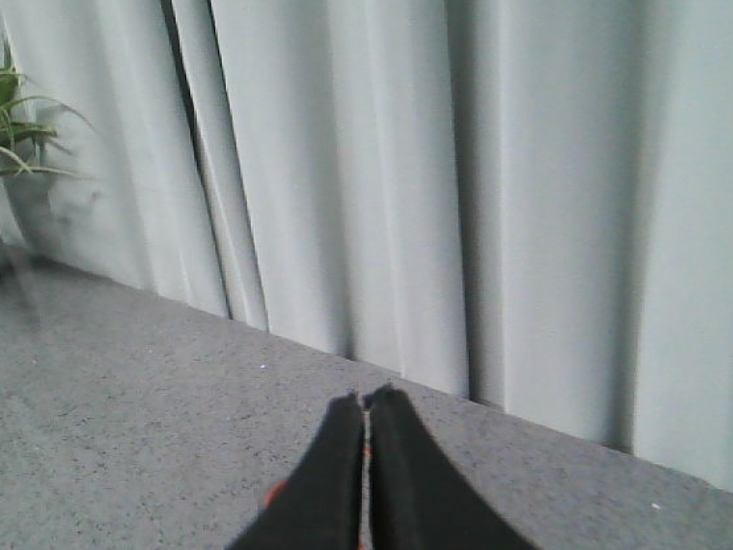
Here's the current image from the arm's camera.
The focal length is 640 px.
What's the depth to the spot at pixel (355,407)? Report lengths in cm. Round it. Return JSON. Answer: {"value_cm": 11}
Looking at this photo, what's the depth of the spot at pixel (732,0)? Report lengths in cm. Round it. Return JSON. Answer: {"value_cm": 37}
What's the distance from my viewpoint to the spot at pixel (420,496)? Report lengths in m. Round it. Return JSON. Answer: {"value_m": 0.08}
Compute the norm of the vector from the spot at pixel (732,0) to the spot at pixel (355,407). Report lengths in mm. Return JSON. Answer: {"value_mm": 383}
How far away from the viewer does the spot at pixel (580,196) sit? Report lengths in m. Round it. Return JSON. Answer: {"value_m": 0.50}
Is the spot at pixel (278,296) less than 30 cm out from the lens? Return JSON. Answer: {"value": false}
